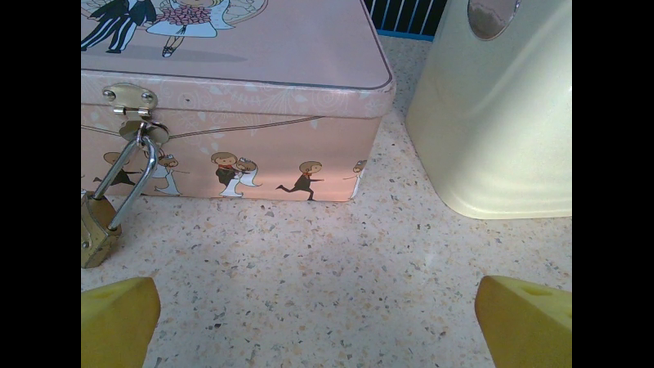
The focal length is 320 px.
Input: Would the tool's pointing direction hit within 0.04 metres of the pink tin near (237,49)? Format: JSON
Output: {"result": false}
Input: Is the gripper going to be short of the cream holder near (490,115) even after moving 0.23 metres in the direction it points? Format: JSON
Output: {"result": false}
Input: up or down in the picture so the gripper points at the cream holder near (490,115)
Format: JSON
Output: {"result": "up"}
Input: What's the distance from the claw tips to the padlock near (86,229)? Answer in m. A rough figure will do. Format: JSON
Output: {"result_m": 0.13}
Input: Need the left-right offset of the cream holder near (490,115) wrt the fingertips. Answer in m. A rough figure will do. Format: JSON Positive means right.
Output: {"right_m": 0.09}
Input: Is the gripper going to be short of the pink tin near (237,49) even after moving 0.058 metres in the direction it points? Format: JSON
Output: {"result": true}
